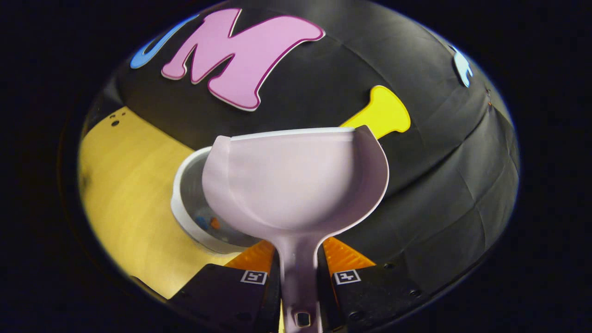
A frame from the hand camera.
Which of the dustpan located at (296, 185) and the spot at (210, 195) is at the front, depth-wise? spot at (210, 195)
distance camera the spot at (385, 235)
[cm] 49.3
What's the camera depth reading for the spot at (194, 115)? [cm] 30.7
Estimate depth: the spot at (289, 135). [cm] 18.8
What is the depth value of the spot at (383, 88)? [cm] 23.0
distance from camera to the spot at (332, 64)? [cm] 21.2
Is the spot at (374, 238) nearer than 40 centimetres to the camera or not? No.
